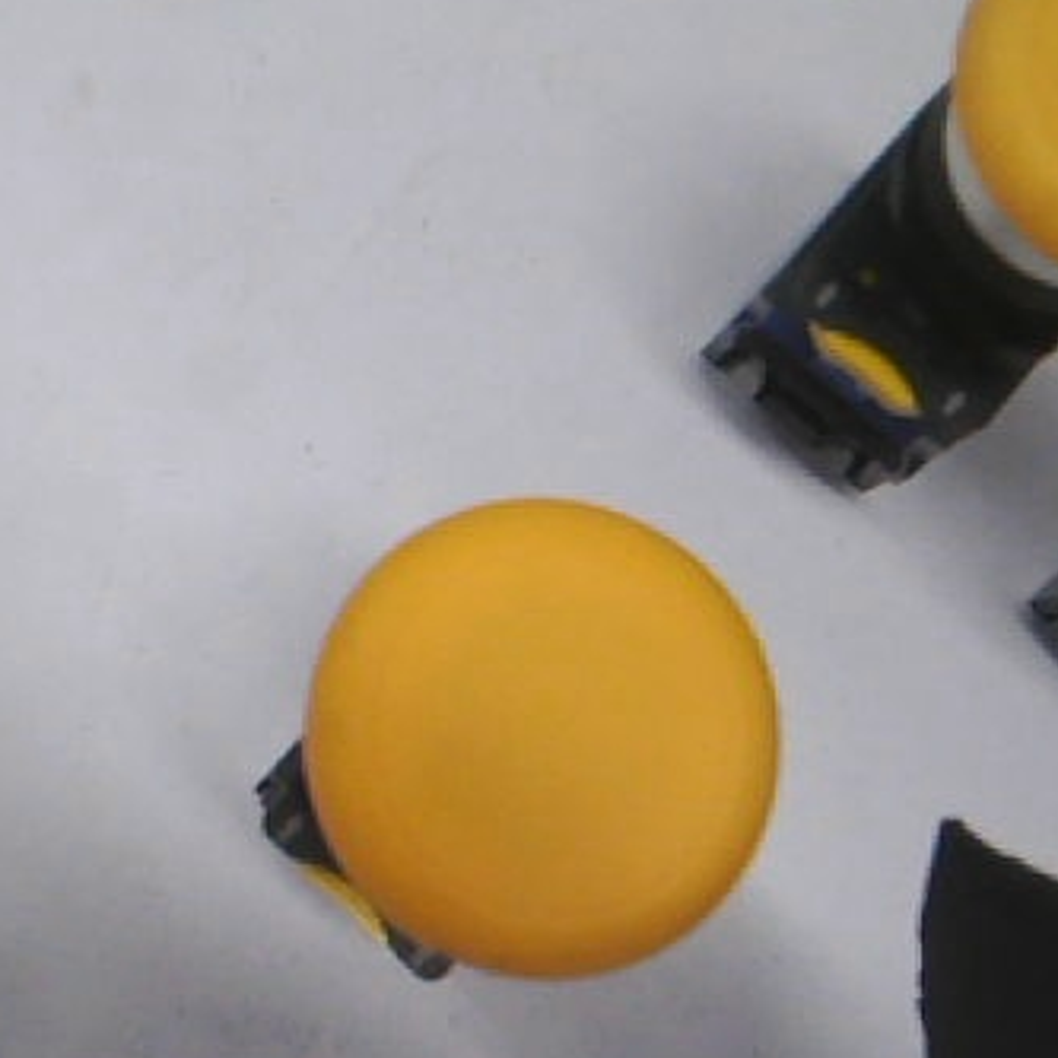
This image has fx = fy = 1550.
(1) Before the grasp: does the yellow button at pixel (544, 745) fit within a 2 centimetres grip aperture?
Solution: No.
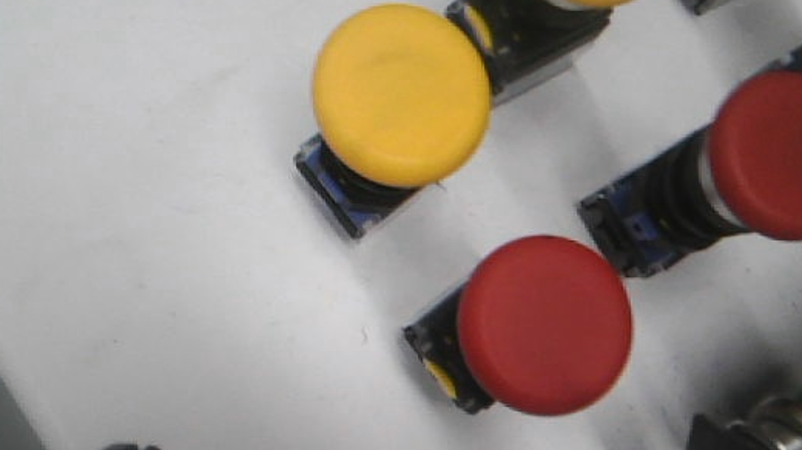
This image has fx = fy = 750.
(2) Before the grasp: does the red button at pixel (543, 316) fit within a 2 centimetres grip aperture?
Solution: No.
